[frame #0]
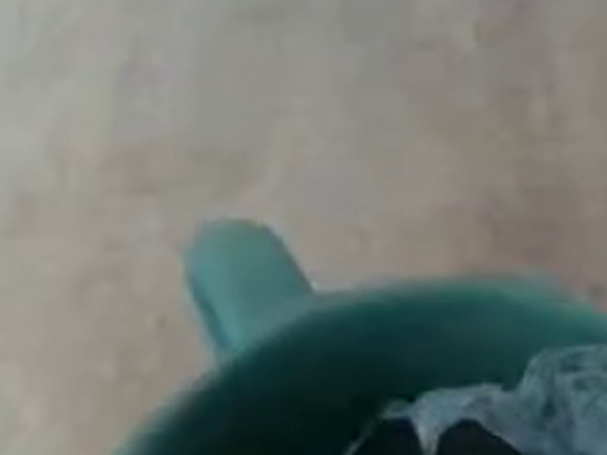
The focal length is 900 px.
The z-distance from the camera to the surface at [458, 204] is 234 millimetres.
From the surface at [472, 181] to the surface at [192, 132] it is 75 millimetres.
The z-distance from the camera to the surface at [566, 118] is 253 millimetres.
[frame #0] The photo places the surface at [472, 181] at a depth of 239 millimetres.
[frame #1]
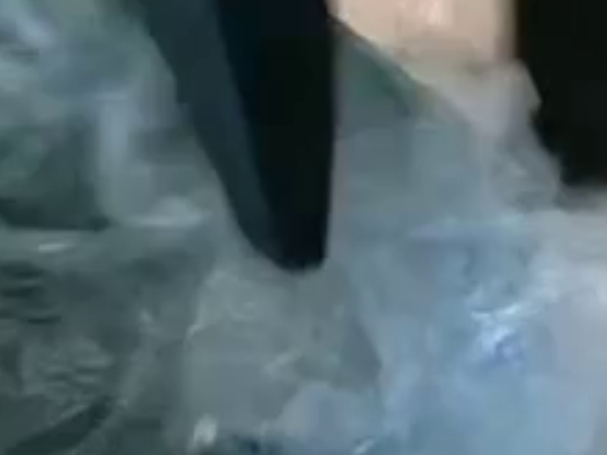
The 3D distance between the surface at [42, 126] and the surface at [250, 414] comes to 41 millimetres.
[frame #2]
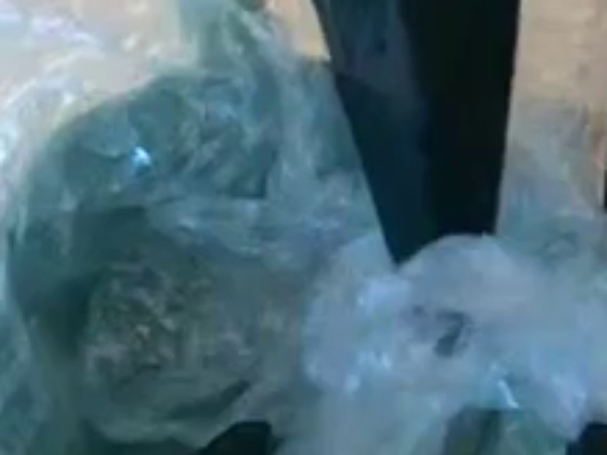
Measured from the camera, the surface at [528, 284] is 107 millimetres away.
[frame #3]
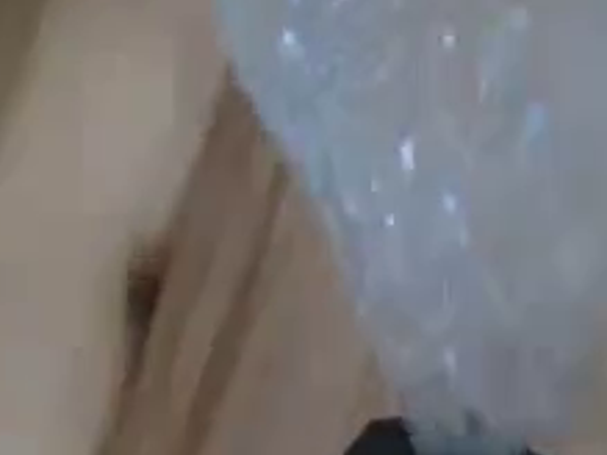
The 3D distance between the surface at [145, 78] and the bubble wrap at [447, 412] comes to 55 millimetres.
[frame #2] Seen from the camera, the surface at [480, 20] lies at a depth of 91 millimetres.
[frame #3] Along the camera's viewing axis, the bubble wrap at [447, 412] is 109 millimetres out.
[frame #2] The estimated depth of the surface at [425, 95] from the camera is 95 millimetres.
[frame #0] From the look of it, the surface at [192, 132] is 244 millimetres from the camera.
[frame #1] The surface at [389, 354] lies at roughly 93 millimetres from the camera.
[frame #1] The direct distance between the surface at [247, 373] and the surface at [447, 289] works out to 23 millimetres.
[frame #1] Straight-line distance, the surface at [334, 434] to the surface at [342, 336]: 10 millimetres.
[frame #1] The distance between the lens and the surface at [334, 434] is 90 millimetres.
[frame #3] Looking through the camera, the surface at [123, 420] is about 106 millimetres away.
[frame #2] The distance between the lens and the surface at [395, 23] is 92 millimetres.
